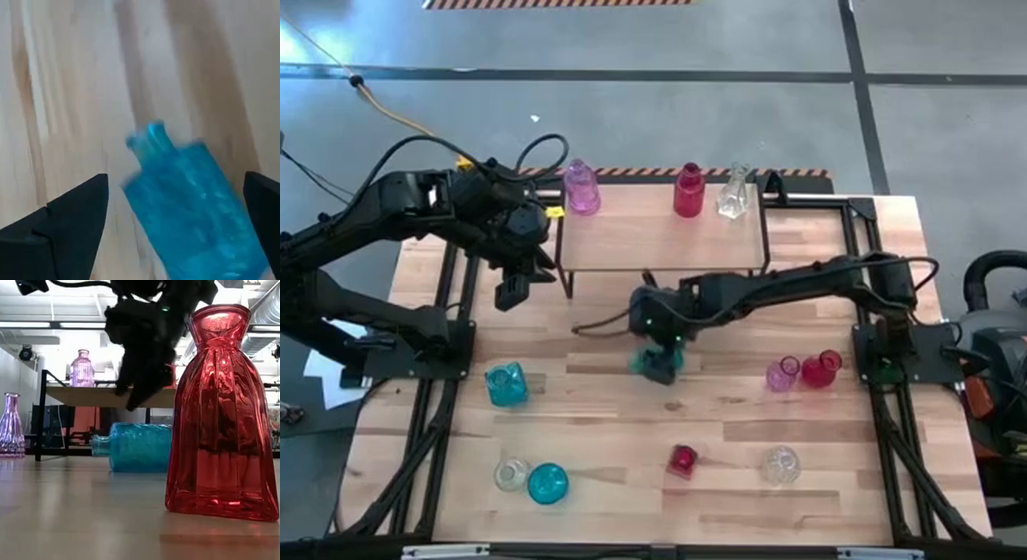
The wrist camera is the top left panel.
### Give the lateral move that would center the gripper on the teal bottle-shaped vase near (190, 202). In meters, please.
0.014 m to the right.

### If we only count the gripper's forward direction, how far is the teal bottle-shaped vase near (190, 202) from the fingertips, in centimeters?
About 4.2 cm.

